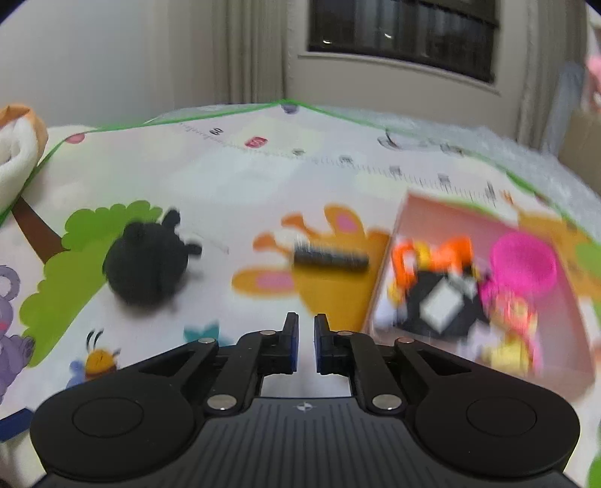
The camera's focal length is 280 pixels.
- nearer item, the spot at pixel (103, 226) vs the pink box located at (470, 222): pink box located at (470, 222)
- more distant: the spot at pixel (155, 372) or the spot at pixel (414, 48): spot at pixel (414, 48)
